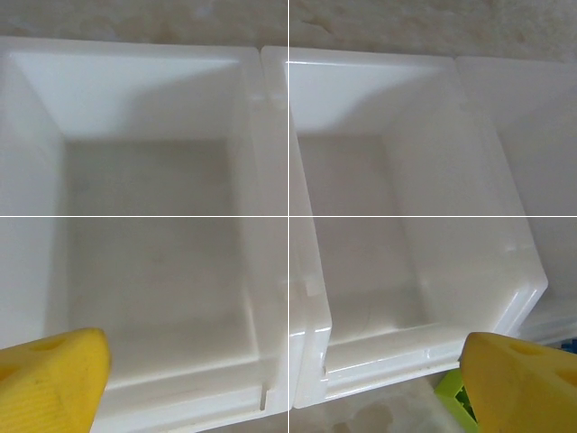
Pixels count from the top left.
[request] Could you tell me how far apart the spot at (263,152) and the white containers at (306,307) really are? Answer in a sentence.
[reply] The spot at (263,152) and the white containers at (306,307) sit about 7.3 centimetres from each other.
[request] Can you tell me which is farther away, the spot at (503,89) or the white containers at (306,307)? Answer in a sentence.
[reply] Of the spot at (503,89) and the white containers at (306,307), the one with the larger depth is the spot at (503,89).
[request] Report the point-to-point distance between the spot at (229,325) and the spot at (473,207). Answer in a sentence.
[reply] Measured point to point, the spot at (229,325) and the spot at (473,207) are 15.7 centimetres apart.
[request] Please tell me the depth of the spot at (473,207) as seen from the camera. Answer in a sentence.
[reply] Looking through the camera, the spot at (473,207) is about 20.0 centimetres away.
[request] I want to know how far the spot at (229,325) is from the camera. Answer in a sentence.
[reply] The estimated depth of the spot at (229,325) from the camera is 21.1 centimetres.
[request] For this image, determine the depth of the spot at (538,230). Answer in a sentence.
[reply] The range from the camera to the spot at (538,230) is 28.7 centimetres.
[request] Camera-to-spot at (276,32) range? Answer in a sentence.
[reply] The camera sees the spot at (276,32) at a depth of 28.9 centimetres.
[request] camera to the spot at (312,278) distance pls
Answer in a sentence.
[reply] Looking through the camera, the spot at (312,278) is about 15.2 centimetres away.
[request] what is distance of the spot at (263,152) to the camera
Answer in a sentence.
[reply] The distance between the lens and the spot at (263,152) is 16.6 centimetres.
